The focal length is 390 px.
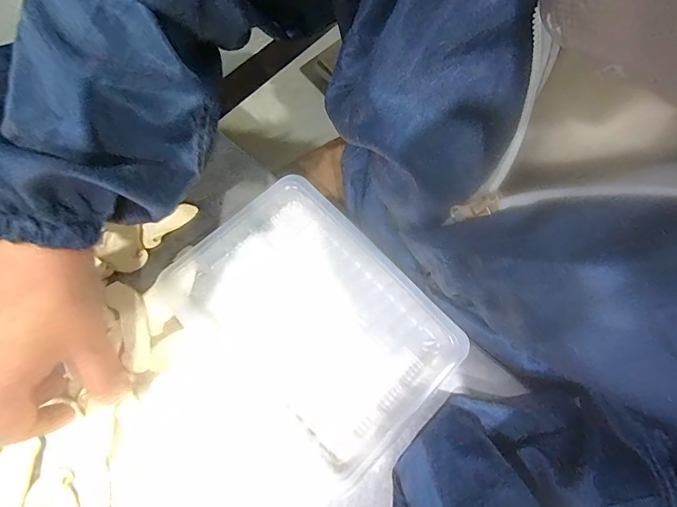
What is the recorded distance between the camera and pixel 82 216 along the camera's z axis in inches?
8.38

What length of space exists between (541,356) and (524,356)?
0.041ft

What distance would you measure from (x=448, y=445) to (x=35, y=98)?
0.31 metres

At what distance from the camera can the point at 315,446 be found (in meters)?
0.29

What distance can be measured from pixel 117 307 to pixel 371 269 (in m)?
0.20

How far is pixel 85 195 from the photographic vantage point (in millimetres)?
211

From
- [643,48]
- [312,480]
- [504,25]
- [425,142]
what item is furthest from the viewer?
[312,480]

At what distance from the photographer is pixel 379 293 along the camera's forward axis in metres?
0.33

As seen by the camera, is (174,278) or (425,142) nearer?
(425,142)

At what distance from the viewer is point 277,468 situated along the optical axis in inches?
11.57

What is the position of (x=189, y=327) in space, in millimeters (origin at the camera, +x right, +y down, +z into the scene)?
(-116, 58, 323)

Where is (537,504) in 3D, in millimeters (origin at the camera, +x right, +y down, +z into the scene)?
(113, 140, 216)

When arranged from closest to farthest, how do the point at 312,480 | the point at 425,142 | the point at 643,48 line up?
the point at 643,48
the point at 425,142
the point at 312,480

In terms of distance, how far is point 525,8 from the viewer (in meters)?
0.14

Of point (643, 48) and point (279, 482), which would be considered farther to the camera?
point (279, 482)

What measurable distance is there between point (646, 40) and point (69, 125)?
0.26 meters

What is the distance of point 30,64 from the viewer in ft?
0.70

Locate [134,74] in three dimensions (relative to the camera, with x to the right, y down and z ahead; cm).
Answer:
(-11.4, -10.3, 22.6)

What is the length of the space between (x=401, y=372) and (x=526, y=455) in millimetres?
101

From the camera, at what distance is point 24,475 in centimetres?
29.2

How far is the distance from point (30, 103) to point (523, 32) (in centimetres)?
24.1

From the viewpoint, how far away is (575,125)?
14.8 centimetres

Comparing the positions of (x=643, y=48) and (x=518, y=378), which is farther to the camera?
(x=518, y=378)
